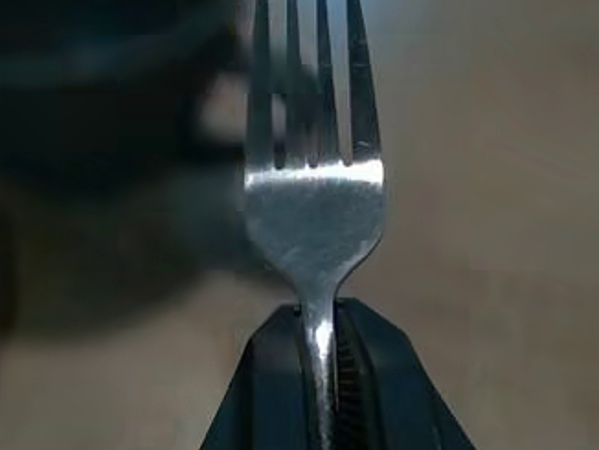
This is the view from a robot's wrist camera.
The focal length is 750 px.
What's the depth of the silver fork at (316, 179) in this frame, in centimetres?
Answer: ~12.1 cm
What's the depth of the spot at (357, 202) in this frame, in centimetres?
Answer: ~11.8 cm
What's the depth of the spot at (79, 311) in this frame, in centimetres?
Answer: ~17.1 cm
